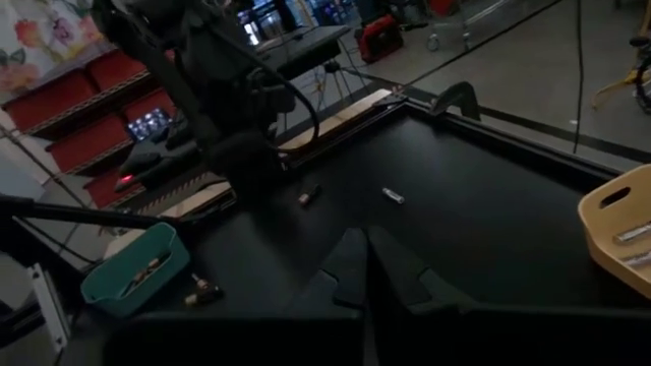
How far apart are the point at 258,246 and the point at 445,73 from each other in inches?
108.11

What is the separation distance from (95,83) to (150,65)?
2105 mm

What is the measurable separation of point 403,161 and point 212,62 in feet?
1.091

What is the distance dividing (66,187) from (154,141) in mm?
1929

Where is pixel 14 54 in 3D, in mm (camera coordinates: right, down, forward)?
(-1803, -746, 1882)

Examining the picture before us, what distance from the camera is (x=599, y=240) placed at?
0.988 feet

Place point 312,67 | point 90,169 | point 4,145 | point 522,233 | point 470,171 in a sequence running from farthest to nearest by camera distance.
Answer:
point 4,145 → point 90,169 → point 312,67 → point 470,171 → point 522,233

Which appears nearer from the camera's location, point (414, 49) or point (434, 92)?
point (434, 92)

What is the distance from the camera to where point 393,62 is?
11.445 ft

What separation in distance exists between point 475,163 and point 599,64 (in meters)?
2.230

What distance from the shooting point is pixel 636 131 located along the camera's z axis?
1498 millimetres

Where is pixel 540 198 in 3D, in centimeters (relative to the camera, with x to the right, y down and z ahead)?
(24.7, 1.7, 38.1)

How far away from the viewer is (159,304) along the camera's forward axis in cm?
50.7

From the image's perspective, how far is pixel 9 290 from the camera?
2.721 metres

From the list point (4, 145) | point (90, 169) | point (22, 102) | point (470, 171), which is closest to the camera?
point (470, 171)

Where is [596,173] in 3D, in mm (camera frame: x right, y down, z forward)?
(294, -12, 359)

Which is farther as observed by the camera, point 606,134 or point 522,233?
point 606,134

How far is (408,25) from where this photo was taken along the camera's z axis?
3980mm

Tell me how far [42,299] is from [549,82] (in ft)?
8.397

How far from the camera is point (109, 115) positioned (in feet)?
7.487

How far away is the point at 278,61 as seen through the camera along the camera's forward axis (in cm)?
92.1

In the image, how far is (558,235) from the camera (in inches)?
13.25

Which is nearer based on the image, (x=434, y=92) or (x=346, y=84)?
(x=434, y=92)
